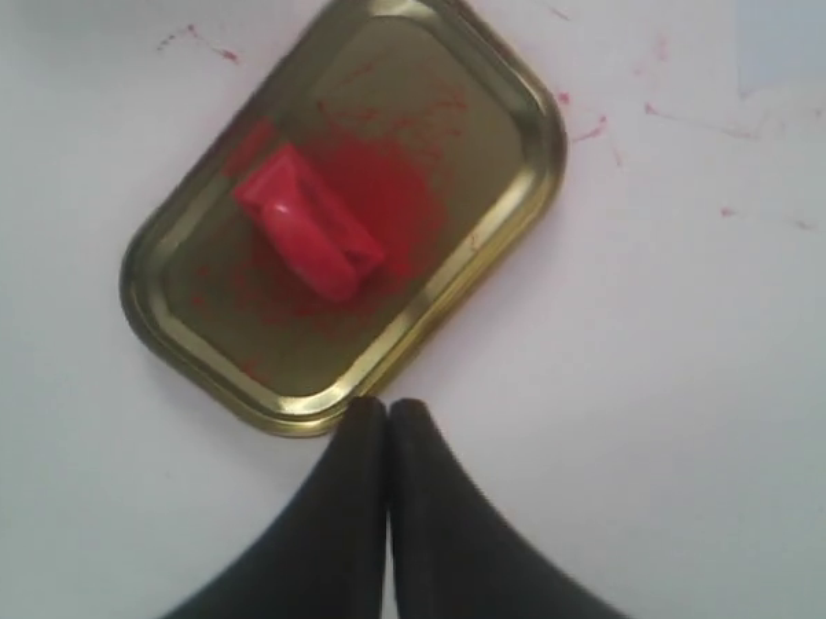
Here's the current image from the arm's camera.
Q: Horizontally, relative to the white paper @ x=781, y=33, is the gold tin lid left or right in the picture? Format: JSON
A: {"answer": "left"}
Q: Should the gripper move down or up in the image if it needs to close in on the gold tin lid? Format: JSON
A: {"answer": "up"}
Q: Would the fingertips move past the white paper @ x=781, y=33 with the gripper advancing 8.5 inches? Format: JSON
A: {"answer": true}
